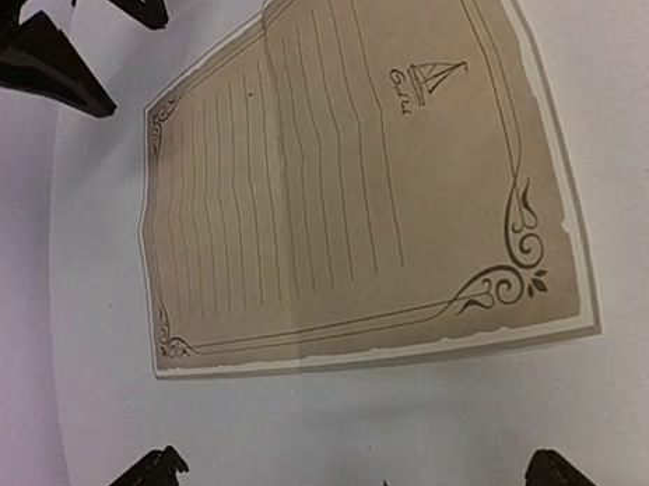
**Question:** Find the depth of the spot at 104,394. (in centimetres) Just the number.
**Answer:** 33.8

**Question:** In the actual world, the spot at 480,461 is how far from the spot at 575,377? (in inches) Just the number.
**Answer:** 1.7

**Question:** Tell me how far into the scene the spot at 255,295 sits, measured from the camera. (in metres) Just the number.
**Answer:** 0.223

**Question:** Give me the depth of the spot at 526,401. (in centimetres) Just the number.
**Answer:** 13.5

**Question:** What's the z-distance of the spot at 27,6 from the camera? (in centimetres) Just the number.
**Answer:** 50.3

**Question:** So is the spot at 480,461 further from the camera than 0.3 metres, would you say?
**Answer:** no

